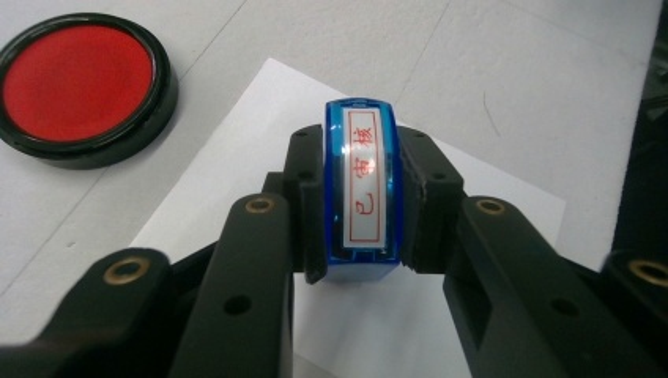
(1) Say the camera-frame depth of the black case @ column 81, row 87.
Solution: About 136 millimetres.
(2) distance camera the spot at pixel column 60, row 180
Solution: About 135 millimetres.
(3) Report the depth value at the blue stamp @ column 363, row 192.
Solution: About 90 millimetres.
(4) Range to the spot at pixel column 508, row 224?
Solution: About 70 millimetres.
